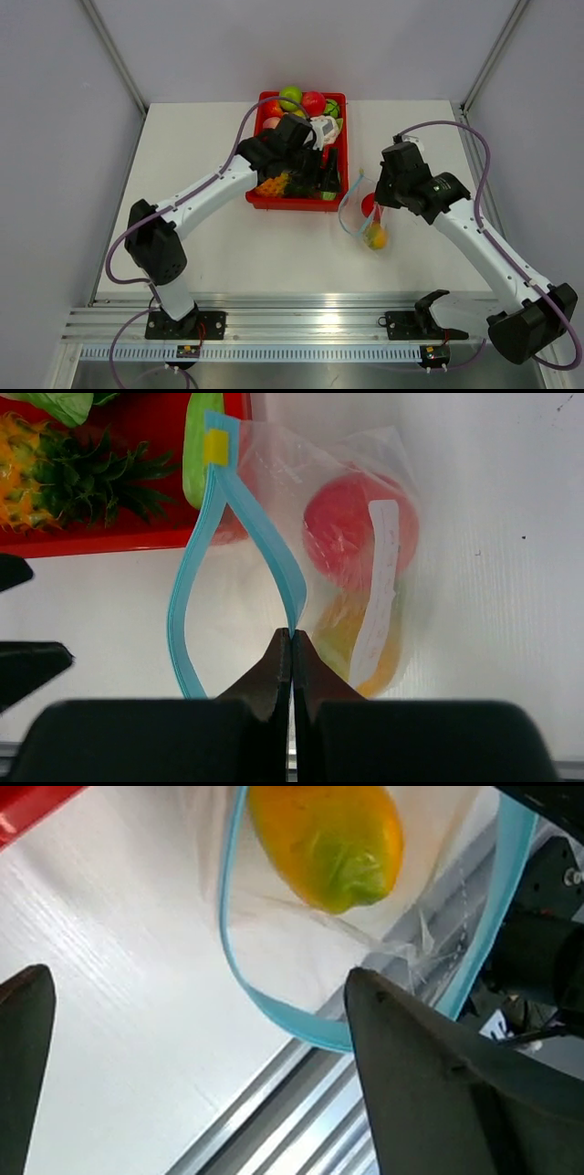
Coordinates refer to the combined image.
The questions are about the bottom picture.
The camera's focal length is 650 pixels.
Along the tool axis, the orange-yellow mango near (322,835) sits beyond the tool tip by 11 centimetres.
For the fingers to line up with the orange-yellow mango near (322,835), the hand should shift 5 centimetres to the right.
